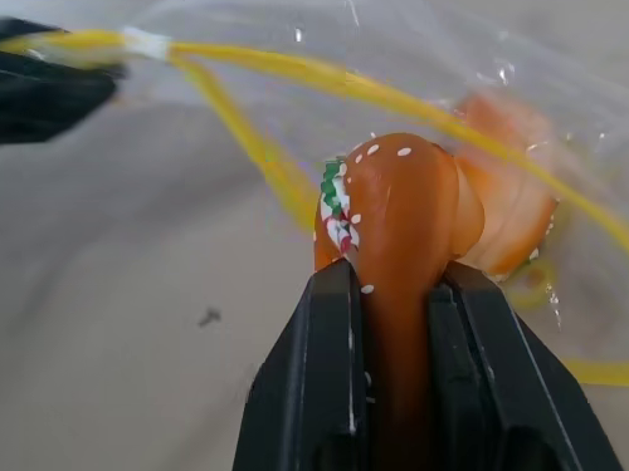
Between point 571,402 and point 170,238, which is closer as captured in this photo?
point 571,402

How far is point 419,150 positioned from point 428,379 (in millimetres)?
42

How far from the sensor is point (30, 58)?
5.40 inches

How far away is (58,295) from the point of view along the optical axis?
21.3 centimetres

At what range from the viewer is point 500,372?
0.202 feet

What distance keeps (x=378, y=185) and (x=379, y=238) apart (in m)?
0.01

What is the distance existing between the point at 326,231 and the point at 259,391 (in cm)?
4.1

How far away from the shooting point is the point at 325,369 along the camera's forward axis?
0.06 metres

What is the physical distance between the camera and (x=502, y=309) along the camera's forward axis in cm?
7.0

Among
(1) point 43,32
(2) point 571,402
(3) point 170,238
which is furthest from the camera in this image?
(3) point 170,238

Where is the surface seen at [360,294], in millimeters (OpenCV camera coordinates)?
(7, 9, 78)

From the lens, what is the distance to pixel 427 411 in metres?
0.07

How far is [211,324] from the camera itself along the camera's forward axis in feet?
0.60

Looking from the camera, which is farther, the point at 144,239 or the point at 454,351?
the point at 144,239

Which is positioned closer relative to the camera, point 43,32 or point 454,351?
point 454,351

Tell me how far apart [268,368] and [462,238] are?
0.05 meters

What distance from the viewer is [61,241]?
231 millimetres

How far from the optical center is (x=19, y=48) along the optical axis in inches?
5.42

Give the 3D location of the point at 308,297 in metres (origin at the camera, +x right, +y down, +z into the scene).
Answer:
(-0.001, 0.009, 0.076)

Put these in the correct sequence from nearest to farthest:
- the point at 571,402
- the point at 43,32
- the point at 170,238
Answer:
the point at 571,402 → the point at 43,32 → the point at 170,238

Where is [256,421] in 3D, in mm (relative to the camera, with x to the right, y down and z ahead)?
(-7, 23, 61)

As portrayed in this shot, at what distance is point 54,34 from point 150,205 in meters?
0.10

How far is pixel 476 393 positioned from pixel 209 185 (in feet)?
0.58
